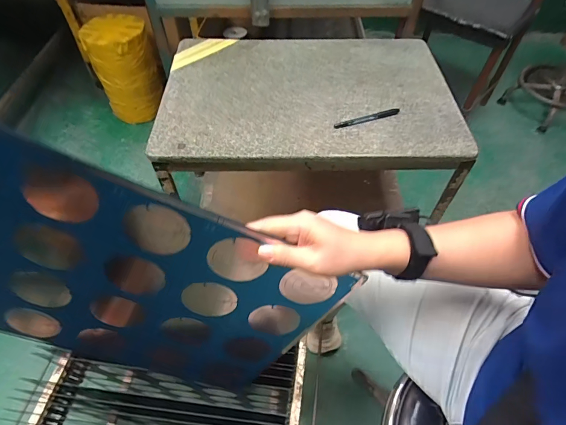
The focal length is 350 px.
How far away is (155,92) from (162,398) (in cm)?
110.2

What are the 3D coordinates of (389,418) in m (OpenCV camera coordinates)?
(0.164, 0.316, 0.541)

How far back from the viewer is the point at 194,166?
0.646 meters

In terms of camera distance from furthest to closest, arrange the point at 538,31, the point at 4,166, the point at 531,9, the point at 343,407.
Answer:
1. the point at 538,31
2. the point at 531,9
3. the point at 343,407
4. the point at 4,166

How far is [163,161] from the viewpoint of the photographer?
2.075ft

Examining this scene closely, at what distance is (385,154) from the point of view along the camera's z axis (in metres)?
0.631

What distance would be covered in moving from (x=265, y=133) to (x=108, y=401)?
60.7 cm

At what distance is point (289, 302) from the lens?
0.421 m

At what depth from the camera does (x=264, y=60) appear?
801mm

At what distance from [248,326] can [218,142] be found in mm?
344

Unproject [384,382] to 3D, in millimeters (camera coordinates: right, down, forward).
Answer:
(251, 422, 872)

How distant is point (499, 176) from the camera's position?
54.08 inches

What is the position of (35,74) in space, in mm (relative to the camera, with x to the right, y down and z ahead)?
(-1028, -574, 1462)

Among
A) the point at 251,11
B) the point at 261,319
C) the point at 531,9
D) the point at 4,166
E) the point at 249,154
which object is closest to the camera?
the point at 4,166

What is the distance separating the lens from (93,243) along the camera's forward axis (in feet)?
1.151

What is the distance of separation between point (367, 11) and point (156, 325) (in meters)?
0.812

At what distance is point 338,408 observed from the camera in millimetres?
863

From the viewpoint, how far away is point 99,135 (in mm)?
1338

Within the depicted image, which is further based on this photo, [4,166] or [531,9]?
[531,9]

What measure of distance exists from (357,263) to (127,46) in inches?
48.95

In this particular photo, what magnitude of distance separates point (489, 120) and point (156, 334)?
1.494 m

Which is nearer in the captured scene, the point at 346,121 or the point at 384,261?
the point at 384,261

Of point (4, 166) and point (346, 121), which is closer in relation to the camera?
point (4, 166)
